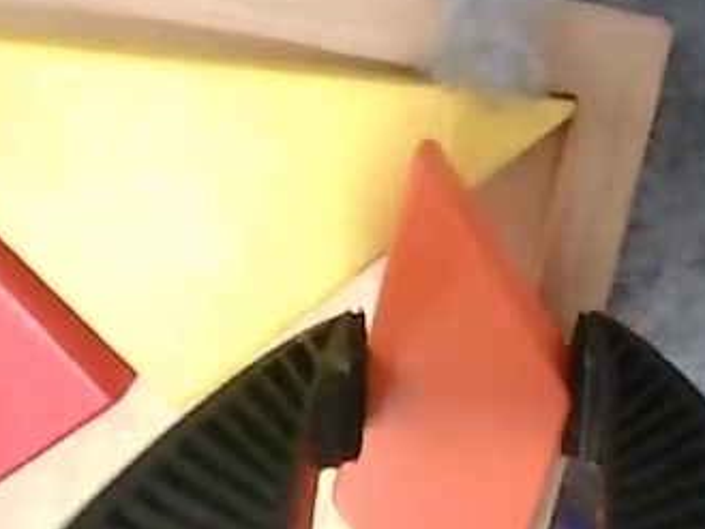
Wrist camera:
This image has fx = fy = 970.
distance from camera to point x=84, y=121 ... 12.6 centimeters.
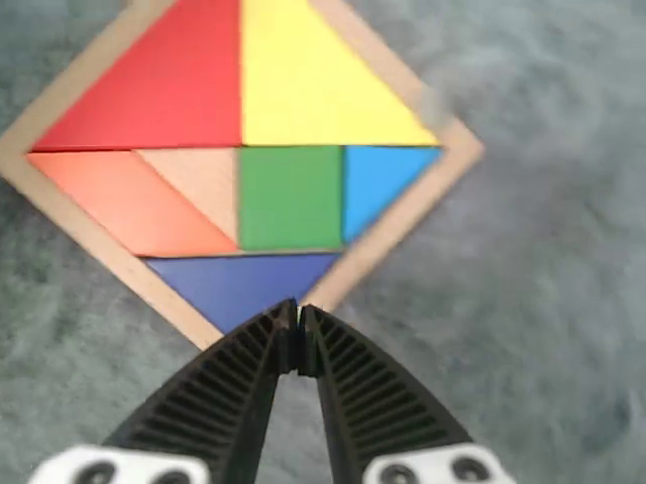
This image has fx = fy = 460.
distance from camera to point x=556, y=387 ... 18.0 centimeters.
